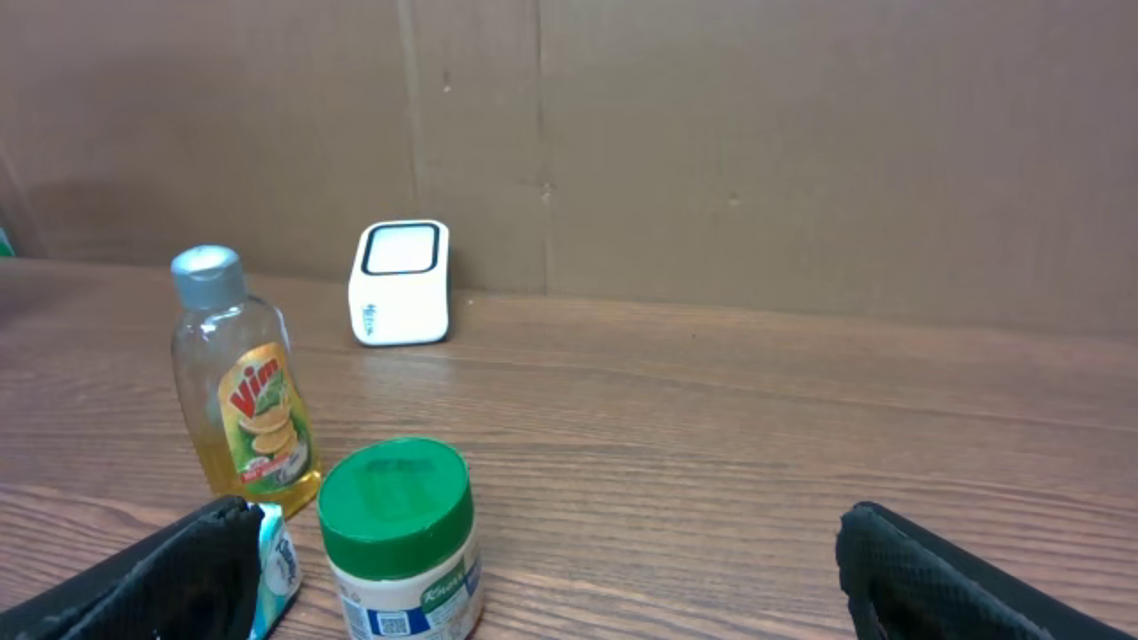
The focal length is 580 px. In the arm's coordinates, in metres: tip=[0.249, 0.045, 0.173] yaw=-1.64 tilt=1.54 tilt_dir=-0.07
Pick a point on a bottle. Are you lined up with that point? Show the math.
Bottle: at (239, 393)
Where the gripper would land if it went straight down: below the picture
Offset right in the picture: about -0.176 m
Offset up in the picture: about 0.185 m
Picture right, in the arm's axes = (cos(yaw), sin(yaw)) = (cos(-1.64), sin(-1.64)) = (-0.069, -0.998)
Picture up, in the arm's axes = (-sin(yaw), cos(yaw)) = (0.998, -0.069)
Move = offset right * picture right + offset up * picture up = -0.176 * (-0.069, -0.998) + 0.185 * (0.998, -0.069) = (0.197, 0.163) m
New position = tip + move = (0.249, 0.045) + (0.197, 0.163) = (0.446, 0.208) m
Distance to move = sqrt(0.197^2 + 0.163^2) = 0.256 m
Lined up (within 0.02 m)? 0.256 >= 0.02, so no
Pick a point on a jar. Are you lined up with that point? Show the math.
Jar: at (397, 500)
Where the gripper would land if it went straight down: below the picture
Offset right in the picture: about -0.073 m
Offset up in the picture: about 0.116 m
Picture right, in the arm's axes = (cos(yaw), sin(yaw)) = (cos(-1.64), sin(-1.64)) = (-0.069, -0.998)
Picture up, in the arm's axes = (-sin(yaw), cos(yaw)) = (0.998, -0.069)
Move = offset right * picture right + offset up * picture up = -0.073 * (-0.069, -0.998) + 0.116 * (0.998, -0.069) = (0.121, 0.065) m
New position = tip + move = (0.249, 0.045) + (0.121, 0.065) = (0.370, 0.110) m
Distance to move = sqrt(0.121^2 + 0.065^2) = 0.137 m
Lined up (within 0.02 m)? 0.137 >= 0.02, so no
